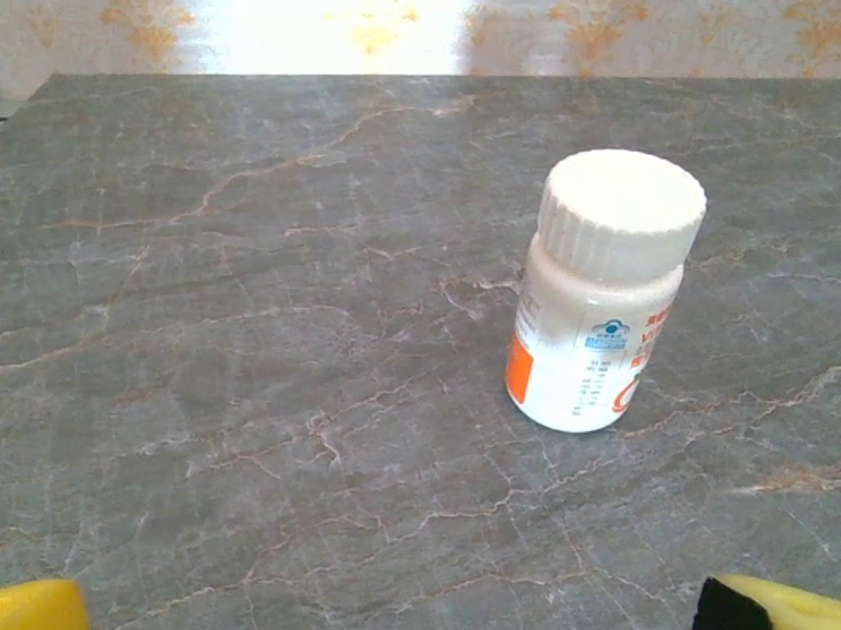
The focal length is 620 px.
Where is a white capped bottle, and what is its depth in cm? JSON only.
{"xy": [605, 292], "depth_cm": 16.6}
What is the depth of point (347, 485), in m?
0.201
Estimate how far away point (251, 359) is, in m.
0.239
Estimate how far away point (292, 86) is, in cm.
40.4
